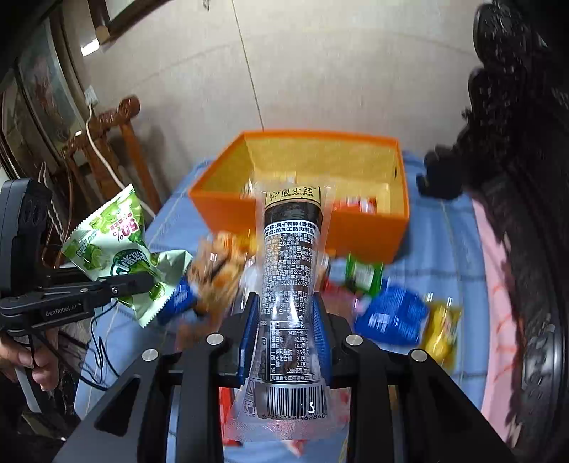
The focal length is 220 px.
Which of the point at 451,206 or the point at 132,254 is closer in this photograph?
the point at 132,254

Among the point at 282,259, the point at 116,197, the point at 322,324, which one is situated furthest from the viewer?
the point at 116,197

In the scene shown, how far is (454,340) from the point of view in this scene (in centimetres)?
19.8

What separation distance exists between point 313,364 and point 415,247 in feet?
1.078

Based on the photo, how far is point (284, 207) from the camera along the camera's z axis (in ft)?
0.446

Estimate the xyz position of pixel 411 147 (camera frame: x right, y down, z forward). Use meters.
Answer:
(0.290, -0.219, 0.412)

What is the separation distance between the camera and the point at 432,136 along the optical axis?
36.8 centimetres

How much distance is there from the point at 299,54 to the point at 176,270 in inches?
17.29

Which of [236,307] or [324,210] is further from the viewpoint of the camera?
[236,307]

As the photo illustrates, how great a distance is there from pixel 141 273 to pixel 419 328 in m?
0.311

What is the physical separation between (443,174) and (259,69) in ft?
1.448

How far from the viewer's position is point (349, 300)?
9.73 inches

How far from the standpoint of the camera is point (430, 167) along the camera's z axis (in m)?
0.347

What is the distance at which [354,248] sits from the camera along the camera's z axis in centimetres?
31.0

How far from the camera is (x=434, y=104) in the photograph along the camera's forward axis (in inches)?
12.17

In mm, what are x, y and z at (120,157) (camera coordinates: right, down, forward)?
(-690, -353, 672)

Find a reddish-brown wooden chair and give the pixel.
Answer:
[110, 142]

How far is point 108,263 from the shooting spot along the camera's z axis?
142mm
